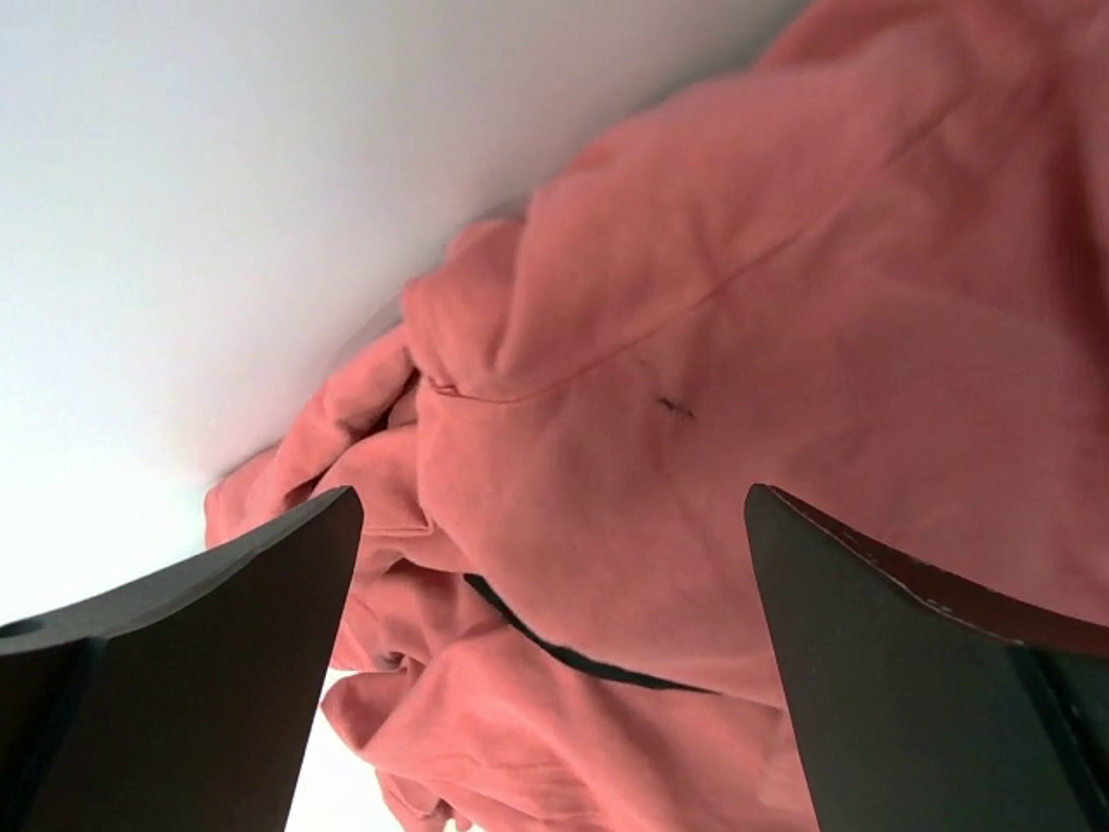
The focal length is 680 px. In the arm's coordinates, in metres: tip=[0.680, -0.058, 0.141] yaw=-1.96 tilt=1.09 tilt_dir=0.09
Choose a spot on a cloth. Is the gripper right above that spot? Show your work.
Cloth: pixel (815, 278)
Spot straight below the gripper: (655, 493)
Error right in the picture ≈ 0.043 m
Error up in the picture ≈ 0.051 m
Picture right, in the arm's axes = (cos(yaw), sin(yaw)) = (cos(-1.96), sin(-1.96)) = (-0.379, -0.925)
Picture up, in the arm's axes = (-sin(yaw), cos(yaw)) = (0.925, -0.379)
Move = error right * picture right + error up * picture up = 0.043 * (-0.379, -0.925) + 0.051 * (0.925, -0.379) = (0.031, -0.059) m
Target = tip + move = (0.680, -0.058) + (0.031, -0.059) = (0.711, -0.117) m
Length of the move = sqrt(0.031^2 + (-0.059)^2) = 0.067 m
Lined up (within 0.02 m)? 0.067 >= 0.02, so no
